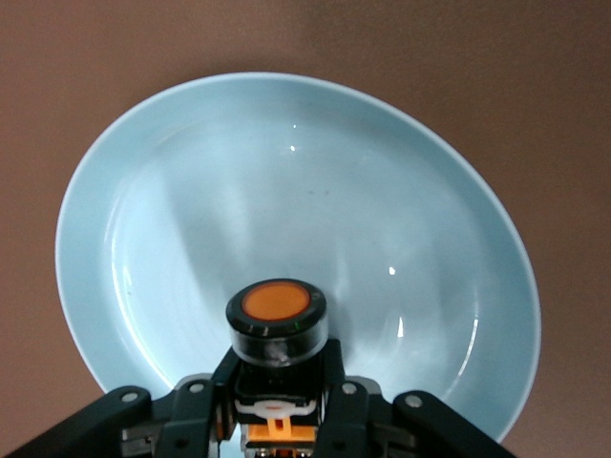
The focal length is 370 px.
Edge to edge, the orange switch located at [277, 324] spans 31 mm.
The camera depth at the orange switch located at [277, 324] is 117 mm.
